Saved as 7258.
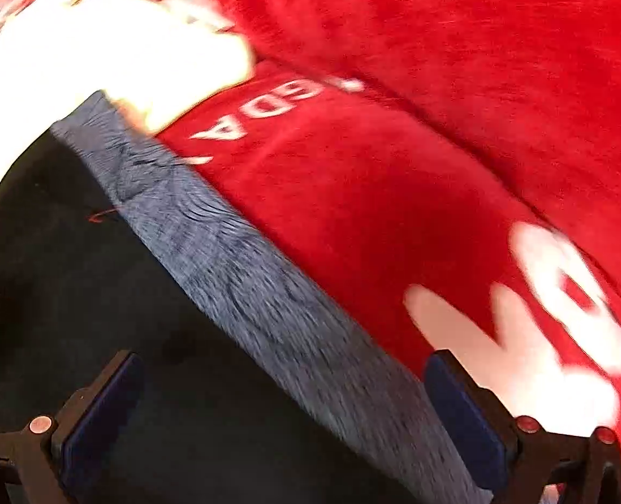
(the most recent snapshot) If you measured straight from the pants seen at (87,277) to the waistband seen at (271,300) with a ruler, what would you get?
about 8.3 centimetres
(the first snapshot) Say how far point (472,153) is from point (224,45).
about 21.1 centimetres
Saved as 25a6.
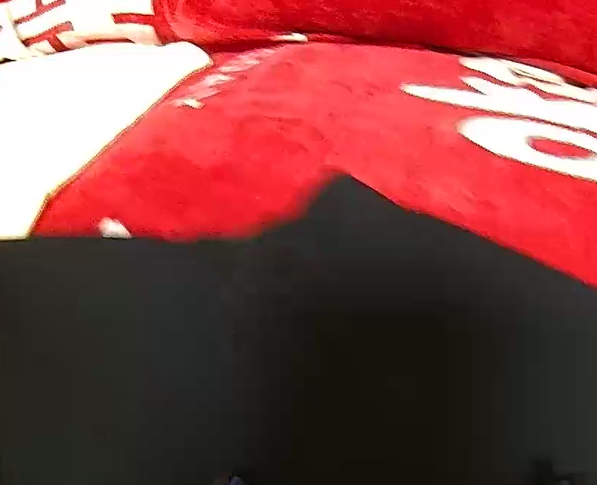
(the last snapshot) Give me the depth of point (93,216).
about 24.1 centimetres
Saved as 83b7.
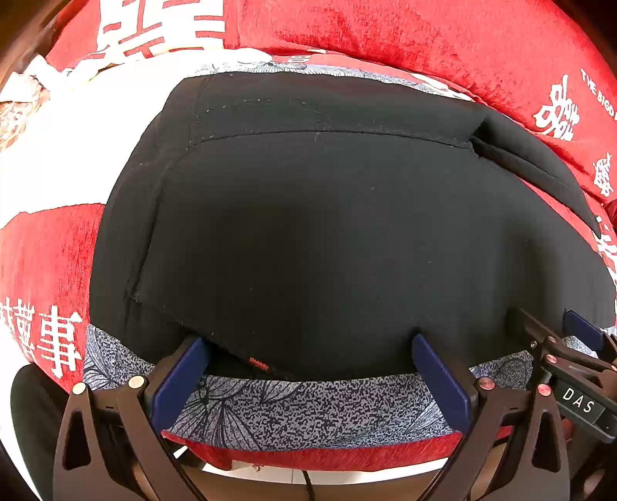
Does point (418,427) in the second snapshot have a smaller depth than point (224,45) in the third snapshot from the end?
yes
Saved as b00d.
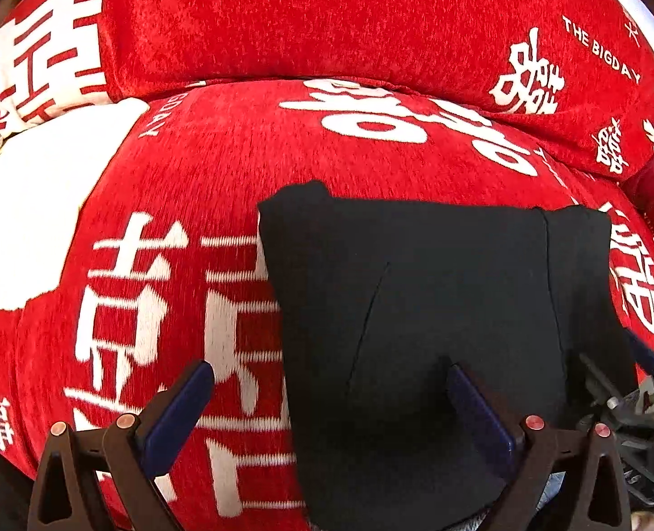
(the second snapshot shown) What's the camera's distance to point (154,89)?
about 38.2 centimetres
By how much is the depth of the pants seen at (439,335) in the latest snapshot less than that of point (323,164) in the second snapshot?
11.5 centimetres
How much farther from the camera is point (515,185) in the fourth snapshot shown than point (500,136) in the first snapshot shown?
10.6 centimetres
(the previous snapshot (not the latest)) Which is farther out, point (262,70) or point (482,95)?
point (482,95)
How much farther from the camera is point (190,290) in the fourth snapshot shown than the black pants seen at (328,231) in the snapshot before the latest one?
4.9 centimetres
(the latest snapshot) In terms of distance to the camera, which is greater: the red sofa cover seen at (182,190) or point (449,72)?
point (449,72)
